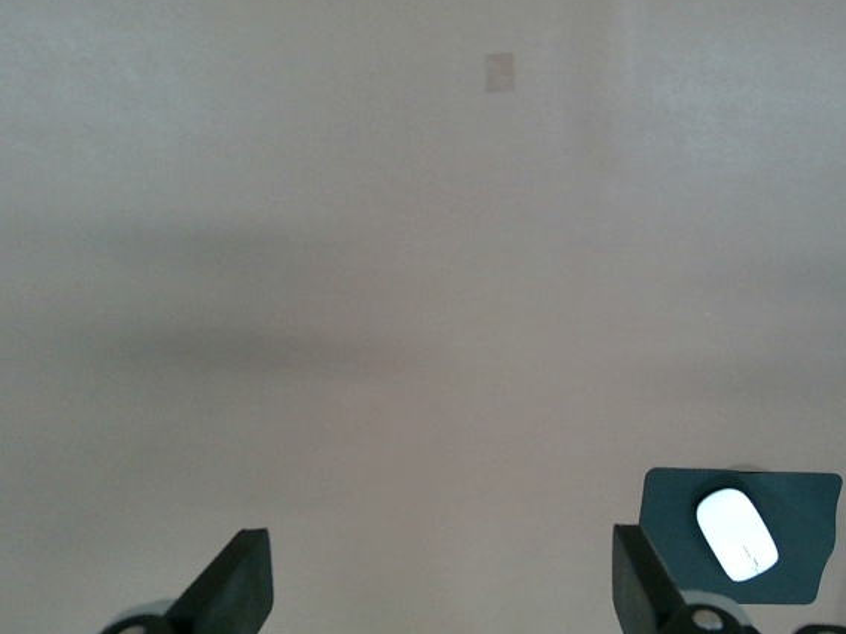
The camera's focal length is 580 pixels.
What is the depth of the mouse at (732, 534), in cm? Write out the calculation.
Physical span ~ 5.8 cm
Edges: (711, 547), (762, 518)
Apparent span = sqrt((762 - 711)**2 + (547 - 518)**2) = 59 px
Distance from the camera = focal length * physical span / apparent span = 580 * 5.8 / 59 = 57.0 cm
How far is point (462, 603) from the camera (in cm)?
60.7
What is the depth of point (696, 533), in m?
0.593
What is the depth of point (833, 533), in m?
0.599
